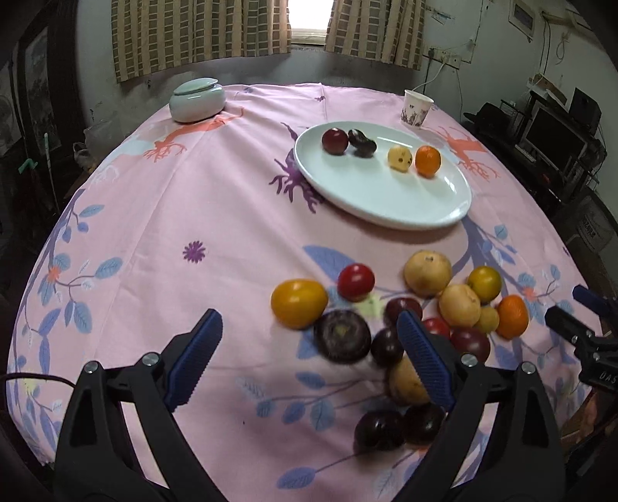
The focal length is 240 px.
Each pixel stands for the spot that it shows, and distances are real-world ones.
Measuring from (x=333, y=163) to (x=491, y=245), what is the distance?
9.90 inches

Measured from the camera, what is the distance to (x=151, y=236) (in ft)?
0.735

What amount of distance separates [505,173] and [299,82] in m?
1.008

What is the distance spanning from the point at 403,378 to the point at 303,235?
0.162 metres

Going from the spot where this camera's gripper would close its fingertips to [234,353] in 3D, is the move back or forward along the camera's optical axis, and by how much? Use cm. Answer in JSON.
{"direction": "forward", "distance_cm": 3.0}

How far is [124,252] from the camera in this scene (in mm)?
206

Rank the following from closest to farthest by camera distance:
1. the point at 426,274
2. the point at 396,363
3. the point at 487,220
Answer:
1. the point at 396,363
2. the point at 426,274
3. the point at 487,220

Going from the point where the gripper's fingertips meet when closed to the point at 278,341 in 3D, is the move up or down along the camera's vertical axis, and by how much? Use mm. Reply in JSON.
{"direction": "down", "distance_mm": 39}

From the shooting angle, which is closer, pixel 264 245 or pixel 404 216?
pixel 264 245

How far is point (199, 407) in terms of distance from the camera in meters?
0.129

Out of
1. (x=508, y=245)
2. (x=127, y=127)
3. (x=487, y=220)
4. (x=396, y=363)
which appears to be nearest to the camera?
(x=396, y=363)

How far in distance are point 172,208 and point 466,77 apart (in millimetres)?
1543

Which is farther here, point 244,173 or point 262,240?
point 244,173

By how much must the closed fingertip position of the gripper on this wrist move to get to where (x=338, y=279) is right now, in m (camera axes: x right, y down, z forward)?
(0.025, -0.006, 0.064)

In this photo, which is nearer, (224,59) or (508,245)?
(508,245)

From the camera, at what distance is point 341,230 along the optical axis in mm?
245

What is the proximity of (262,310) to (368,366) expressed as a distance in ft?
0.312

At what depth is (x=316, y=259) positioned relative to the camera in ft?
0.734

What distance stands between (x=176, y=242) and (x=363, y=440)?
0.244m

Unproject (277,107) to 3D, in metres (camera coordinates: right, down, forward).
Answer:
(-0.072, -0.313, 0.475)

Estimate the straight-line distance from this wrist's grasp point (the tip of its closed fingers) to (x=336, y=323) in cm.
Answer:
4.5

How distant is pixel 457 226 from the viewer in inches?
10.57

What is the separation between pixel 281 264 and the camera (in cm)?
21.6

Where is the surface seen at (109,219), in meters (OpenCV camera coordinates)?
(-0.265, -0.035, 0.233)

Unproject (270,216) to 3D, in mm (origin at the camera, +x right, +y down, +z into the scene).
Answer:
(-41, -32, 255)

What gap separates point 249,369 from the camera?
15.4 centimetres

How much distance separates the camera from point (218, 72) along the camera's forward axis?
88.2cm
